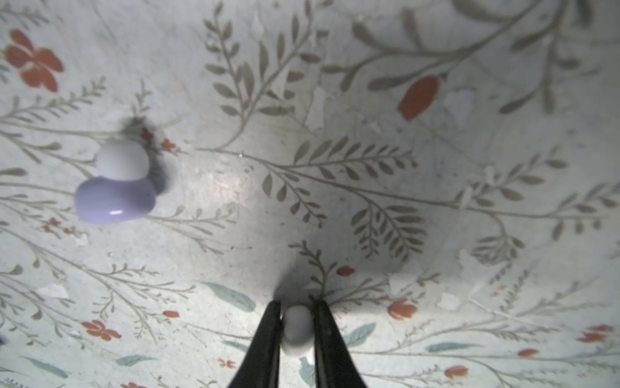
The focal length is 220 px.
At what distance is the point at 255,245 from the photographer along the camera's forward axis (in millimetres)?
82

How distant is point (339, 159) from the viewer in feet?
0.212

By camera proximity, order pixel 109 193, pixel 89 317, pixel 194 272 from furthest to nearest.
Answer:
pixel 89 317 → pixel 194 272 → pixel 109 193

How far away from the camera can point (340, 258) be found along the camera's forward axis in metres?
0.082

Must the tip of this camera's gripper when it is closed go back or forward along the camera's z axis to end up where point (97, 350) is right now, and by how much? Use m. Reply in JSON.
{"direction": "forward", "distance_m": 0.032}

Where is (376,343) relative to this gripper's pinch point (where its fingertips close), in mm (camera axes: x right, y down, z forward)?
(36, 18, 10)

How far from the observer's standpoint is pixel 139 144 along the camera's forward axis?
0.064 meters

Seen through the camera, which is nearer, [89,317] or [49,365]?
[89,317]

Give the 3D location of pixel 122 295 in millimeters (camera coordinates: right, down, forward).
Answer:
(-83, 45, 101)

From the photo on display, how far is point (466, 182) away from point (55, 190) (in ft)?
0.451

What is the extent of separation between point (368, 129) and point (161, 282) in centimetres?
10.2

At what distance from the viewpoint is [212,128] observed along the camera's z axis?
63mm

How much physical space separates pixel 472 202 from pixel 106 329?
0.178 m

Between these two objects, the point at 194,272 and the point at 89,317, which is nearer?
the point at 194,272

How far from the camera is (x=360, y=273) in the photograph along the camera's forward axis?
8.5 centimetres

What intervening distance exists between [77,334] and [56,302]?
2.5cm

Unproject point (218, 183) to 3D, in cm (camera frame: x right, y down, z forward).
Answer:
(-2.7, -0.2, 7.1)

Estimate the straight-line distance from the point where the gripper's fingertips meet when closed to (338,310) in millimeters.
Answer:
16

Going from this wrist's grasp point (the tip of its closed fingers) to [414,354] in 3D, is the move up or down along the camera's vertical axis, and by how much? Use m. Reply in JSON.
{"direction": "down", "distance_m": 0.025}

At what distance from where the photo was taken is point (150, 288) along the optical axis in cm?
9.8

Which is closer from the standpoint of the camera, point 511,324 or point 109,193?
point 109,193

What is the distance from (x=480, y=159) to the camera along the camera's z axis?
0.062 m

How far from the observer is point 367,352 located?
0.109m

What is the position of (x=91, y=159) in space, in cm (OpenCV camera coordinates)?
(-6.8, -0.9, 7.0)

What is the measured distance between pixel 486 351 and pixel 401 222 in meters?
0.086

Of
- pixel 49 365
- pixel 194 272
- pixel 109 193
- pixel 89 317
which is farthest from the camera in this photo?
pixel 49 365
